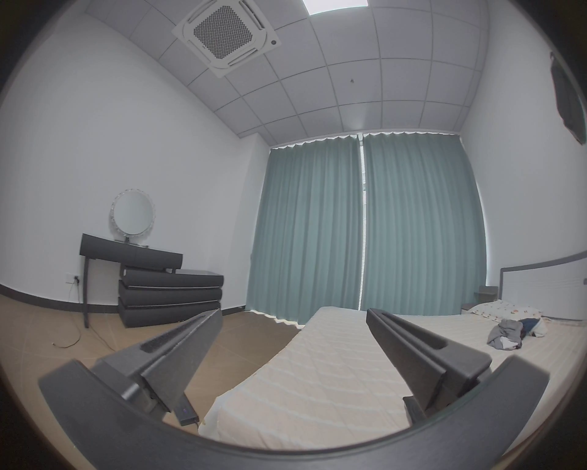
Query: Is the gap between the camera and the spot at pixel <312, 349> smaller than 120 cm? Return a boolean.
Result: true
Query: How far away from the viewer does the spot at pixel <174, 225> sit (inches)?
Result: Maybe 64.5 in.
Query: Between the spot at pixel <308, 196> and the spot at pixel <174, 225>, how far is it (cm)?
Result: That's roughly 185.0 cm.
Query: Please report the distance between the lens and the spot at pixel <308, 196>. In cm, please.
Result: Roughly 231.8 cm.
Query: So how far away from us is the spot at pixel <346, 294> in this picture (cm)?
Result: Roughly 181.8 cm from the viewpoint.
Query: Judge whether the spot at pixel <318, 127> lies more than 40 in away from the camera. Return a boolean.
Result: true
